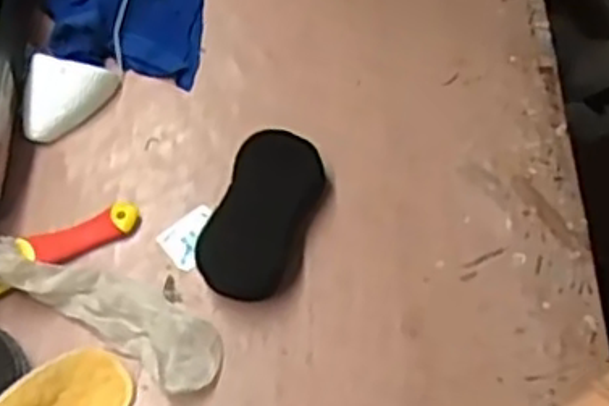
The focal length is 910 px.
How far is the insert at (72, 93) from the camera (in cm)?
73.6
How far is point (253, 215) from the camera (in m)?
0.651
